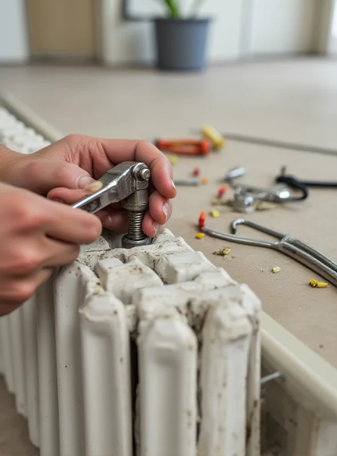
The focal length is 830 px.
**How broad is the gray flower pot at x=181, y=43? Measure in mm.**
220 millimetres wide.

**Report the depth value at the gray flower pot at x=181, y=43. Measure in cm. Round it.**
Roughly 327 centimetres.

